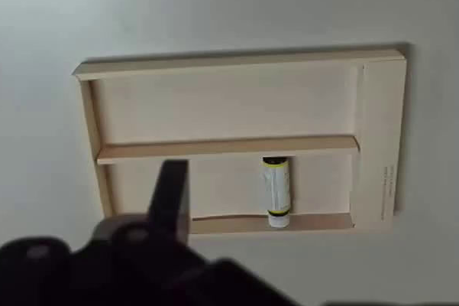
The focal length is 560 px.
length estimate for the tray: 0.287m
measured depth of the bottle: 0.532m
lens-to-tray distance: 0.509m
